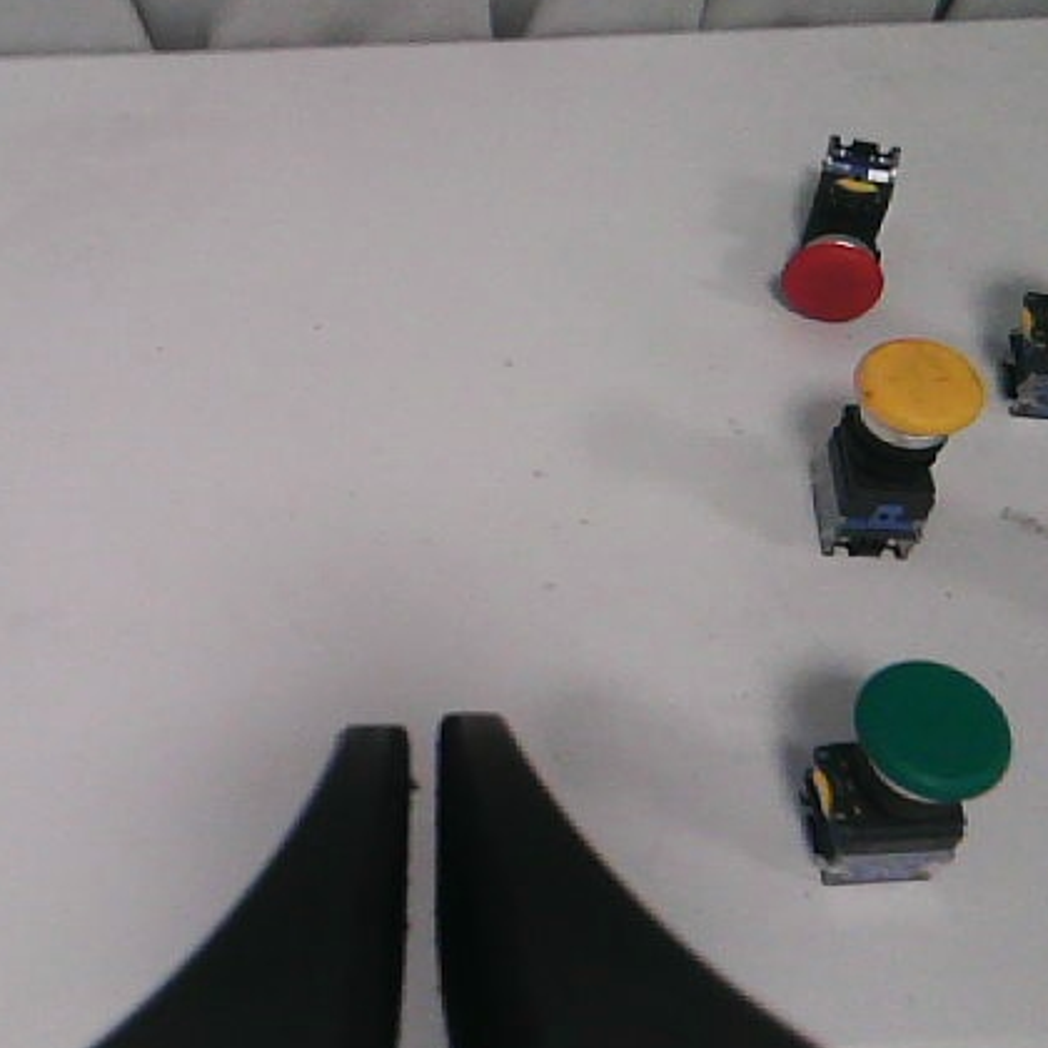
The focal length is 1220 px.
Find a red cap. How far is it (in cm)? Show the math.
Pixel: (834, 273)
Endpoints: (782, 279), (882, 279)
Span in the image = 882 - 782 = 100 px
Physical span ≈ 3.7 cm
Distance from the camera = focal length · physical span / span in the image = 1220 · 3.7 / 100 = 45.1 cm
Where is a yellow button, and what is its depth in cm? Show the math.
Pixel: (917, 385)
Endpoints: (857, 388), (981, 388)
Span in the image = 981 - 857 = 124 px
Physical span ≈ 3.7 cm
Distance from the camera = focal length · physical span / span in the image = 1220 · 3.7 / 124 = 36.4 cm
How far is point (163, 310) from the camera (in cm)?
49.3
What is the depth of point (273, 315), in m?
0.491
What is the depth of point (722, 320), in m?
0.490
